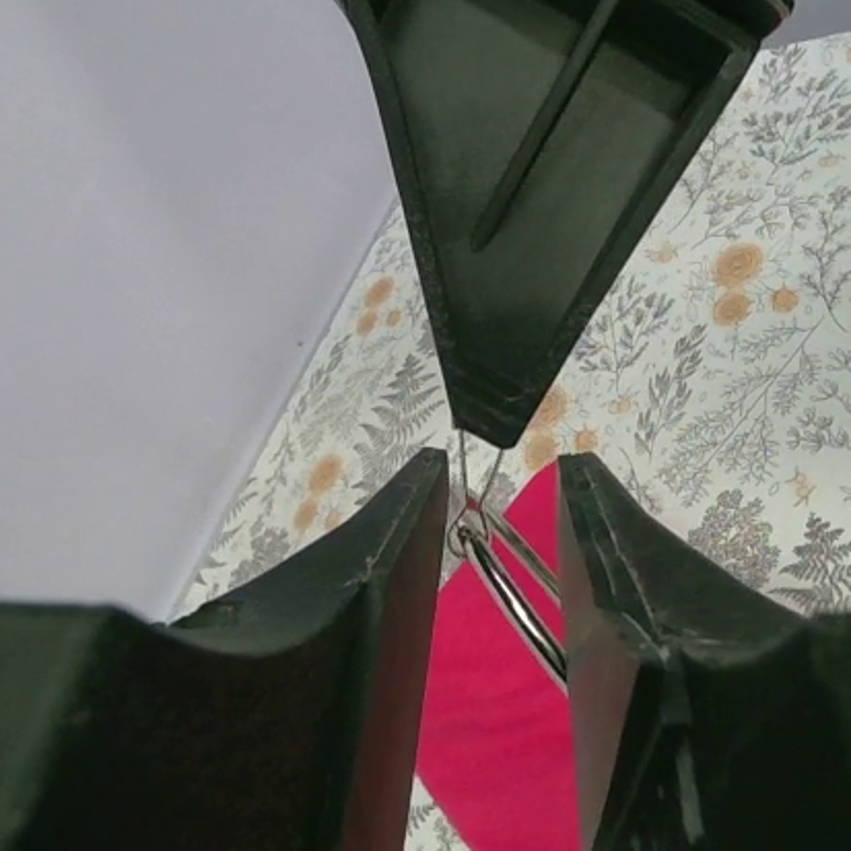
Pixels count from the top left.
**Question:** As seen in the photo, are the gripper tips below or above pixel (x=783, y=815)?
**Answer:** above

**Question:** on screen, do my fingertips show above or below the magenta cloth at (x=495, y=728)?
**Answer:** above

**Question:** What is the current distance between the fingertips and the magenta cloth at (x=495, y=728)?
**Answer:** 396 mm

